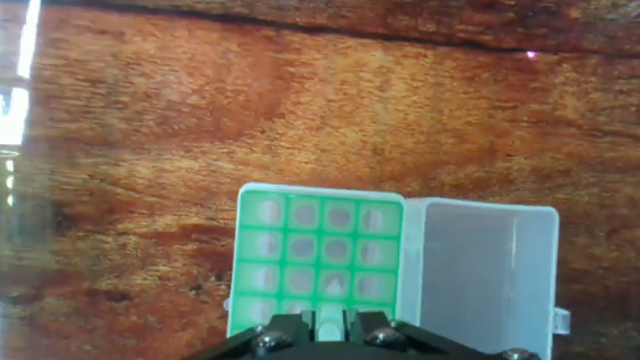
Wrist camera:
point <504, 111> depth (centimeters):
43
point <622, 276> observed depth (centimeters):
43
camera depth of point <202, 238> (centimeters):
44
camera-to-point <521, 136> distance (centimeters):
43
